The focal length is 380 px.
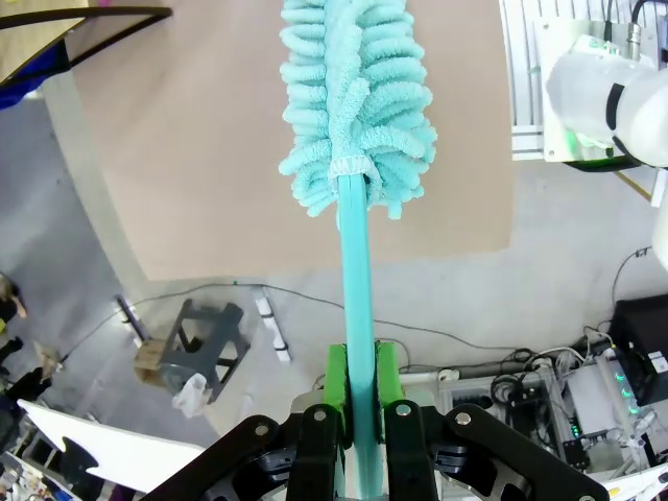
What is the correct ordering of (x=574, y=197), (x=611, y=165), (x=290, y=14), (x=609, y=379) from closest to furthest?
(x=290, y=14) < (x=611, y=165) < (x=574, y=197) < (x=609, y=379)

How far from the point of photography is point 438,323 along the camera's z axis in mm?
1705

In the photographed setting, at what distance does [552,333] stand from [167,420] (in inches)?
110.12

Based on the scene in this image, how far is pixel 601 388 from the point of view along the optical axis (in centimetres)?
151.8

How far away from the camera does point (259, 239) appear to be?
547 mm

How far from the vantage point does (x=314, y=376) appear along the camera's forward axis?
204.1 cm

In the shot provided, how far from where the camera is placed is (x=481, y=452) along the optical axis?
0.281 feet

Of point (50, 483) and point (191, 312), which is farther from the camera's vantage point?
point (50, 483)

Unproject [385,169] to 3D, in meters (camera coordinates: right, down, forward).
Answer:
(0.017, -0.032, 0.134)

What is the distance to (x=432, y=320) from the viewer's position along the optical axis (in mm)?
1707

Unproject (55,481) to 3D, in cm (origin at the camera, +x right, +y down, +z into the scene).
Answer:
(-261.9, 207.6, 232.8)

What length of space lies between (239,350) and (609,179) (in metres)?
1.89

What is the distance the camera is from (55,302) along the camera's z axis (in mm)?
2116

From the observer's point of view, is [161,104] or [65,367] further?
[65,367]

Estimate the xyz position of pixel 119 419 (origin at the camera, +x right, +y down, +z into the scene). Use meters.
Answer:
(-2.005, 1.479, 2.846)

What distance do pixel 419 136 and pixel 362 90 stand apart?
0.03m

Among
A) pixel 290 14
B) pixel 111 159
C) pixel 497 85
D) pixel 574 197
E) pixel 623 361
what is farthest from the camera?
pixel 623 361

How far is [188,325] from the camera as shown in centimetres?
187.6

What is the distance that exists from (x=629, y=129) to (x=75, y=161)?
2.04 meters

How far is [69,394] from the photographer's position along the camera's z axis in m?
2.86

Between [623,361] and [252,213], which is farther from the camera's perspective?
[623,361]

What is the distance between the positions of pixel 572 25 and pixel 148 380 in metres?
2.44

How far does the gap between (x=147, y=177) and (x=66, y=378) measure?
3.30m
